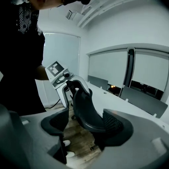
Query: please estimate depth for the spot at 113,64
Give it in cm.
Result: approx. 104.6 centimeters
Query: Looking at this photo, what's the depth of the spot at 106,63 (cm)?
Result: approx. 120.5 centimeters
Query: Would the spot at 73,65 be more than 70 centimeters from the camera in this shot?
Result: yes
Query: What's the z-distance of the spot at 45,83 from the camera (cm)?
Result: approx. 126.4 centimeters
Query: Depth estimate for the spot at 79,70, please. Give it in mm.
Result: approx. 1794 millimeters
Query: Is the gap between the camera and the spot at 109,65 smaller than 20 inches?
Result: no
